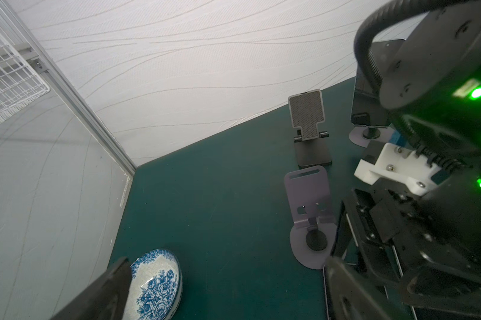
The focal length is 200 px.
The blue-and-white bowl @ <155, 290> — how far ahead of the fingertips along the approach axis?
15.7 centimeters
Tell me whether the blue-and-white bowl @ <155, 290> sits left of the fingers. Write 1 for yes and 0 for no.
1
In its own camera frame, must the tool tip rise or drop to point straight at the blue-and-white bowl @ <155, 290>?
Down
